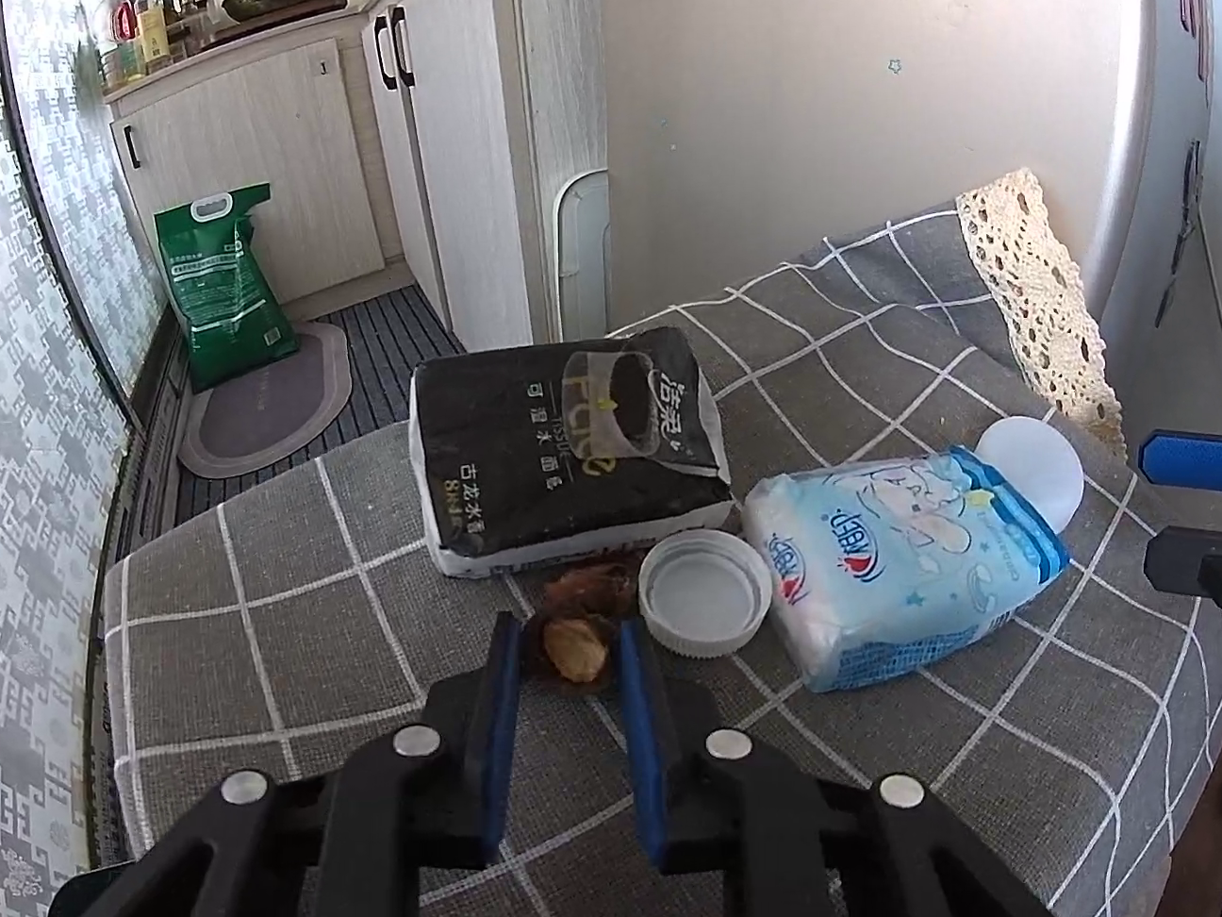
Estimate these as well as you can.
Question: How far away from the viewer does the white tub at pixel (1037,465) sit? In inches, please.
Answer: Somewhere near 5.0 inches.

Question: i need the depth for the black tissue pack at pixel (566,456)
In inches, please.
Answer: Depth: 5.3 inches.

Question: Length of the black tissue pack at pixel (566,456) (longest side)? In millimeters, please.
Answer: Roughly 77 millimeters at its longest.

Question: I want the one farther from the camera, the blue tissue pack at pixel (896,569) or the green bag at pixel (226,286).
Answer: The green bag is further.

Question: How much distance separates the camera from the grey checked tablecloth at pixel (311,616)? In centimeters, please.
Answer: I'd say 12.7 centimeters.

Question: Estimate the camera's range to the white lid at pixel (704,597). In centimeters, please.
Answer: Maybe 12.5 centimeters.

